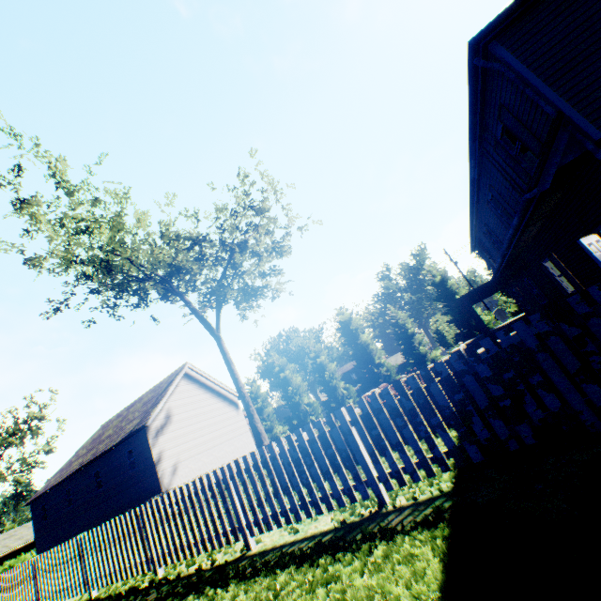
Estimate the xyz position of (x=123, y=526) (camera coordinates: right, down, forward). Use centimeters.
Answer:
(-399, 509, 678)

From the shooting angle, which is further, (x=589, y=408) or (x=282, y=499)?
(x=282, y=499)

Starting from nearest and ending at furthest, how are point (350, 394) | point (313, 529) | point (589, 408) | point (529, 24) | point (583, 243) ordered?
point (589, 408)
point (313, 529)
point (529, 24)
point (583, 243)
point (350, 394)

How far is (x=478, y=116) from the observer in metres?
9.06

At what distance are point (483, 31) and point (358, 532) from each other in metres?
9.73

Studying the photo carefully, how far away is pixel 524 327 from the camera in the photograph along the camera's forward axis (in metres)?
3.56

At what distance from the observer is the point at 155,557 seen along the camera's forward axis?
6.21 meters

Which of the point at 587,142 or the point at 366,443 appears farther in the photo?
the point at 587,142

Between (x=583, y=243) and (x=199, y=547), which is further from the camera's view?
(x=583, y=243)

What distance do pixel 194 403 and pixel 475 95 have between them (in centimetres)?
2762

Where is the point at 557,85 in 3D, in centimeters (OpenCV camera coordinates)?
(525, -438, 614)

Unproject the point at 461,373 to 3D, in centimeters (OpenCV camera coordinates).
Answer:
(205, 93, 383)

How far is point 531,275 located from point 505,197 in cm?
572

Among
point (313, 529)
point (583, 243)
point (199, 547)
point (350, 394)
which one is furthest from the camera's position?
point (350, 394)

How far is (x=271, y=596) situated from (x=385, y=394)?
102 inches

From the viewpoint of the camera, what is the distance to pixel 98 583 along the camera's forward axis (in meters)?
7.04

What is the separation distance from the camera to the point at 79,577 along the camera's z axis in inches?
292

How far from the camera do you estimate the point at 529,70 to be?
21.0ft

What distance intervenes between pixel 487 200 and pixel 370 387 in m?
23.5

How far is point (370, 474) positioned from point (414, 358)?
98.2 ft

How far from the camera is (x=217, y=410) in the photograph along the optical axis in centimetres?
2823

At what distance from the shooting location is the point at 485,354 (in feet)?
54.4

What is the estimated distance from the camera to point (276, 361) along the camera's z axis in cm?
4028
